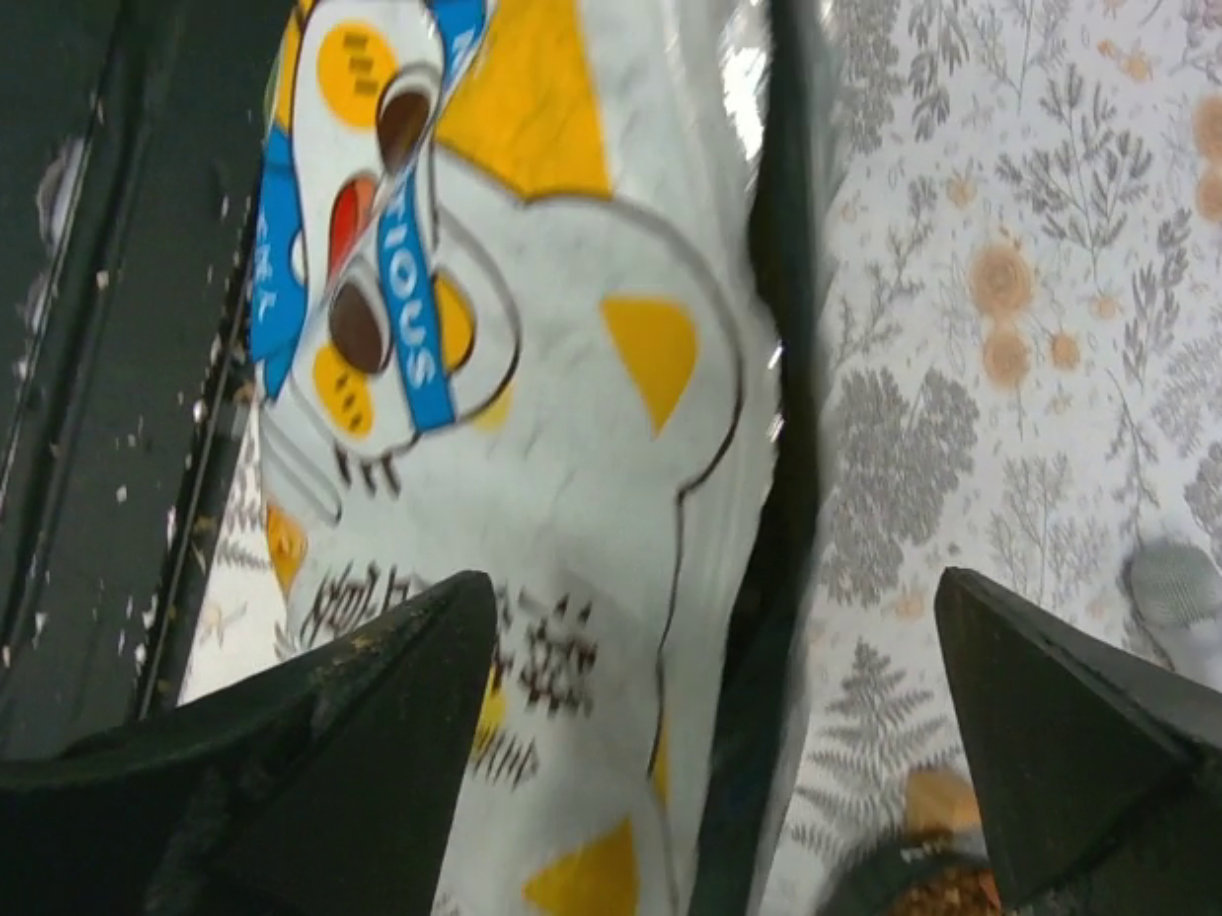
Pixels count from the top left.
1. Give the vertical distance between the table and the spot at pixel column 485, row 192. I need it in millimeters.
232 millimeters.
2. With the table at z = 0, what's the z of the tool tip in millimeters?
251 millimeters.
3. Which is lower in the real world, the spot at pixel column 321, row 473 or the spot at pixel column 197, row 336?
The spot at pixel column 197, row 336.
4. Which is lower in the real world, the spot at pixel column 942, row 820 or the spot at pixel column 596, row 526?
The spot at pixel column 942, row 820.
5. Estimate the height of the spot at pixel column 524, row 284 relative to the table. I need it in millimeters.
234 millimeters.
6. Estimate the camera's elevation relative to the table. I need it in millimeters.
393 millimeters.
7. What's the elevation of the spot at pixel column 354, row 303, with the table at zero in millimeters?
189 millimeters.
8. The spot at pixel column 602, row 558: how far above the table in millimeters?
238 millimeters.
